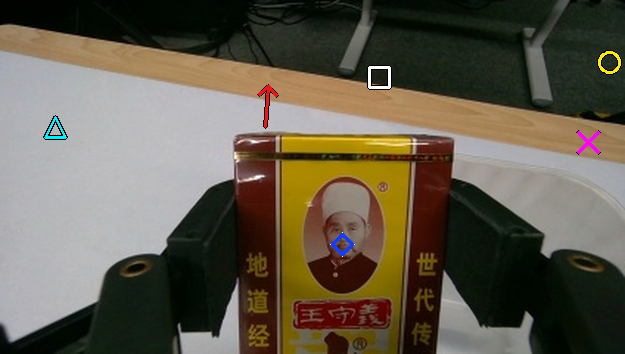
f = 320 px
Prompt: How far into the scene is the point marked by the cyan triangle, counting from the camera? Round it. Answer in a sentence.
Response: It's 30 cm away.

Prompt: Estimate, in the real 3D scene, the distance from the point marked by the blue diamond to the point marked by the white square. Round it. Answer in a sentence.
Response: My estimate is 138 cm.

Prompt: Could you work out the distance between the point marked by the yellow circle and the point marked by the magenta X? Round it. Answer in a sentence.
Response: It's about 159 cm.

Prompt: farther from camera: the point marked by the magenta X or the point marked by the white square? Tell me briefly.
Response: Probably the point marked by the white square.

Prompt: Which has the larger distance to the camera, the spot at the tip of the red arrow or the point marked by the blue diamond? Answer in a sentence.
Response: It would be the spot at the tip of the red arrow.

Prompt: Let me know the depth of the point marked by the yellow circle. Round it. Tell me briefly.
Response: 141 cm or so.

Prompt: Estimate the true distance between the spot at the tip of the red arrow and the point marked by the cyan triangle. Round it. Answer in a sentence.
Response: It's about 21 cm.

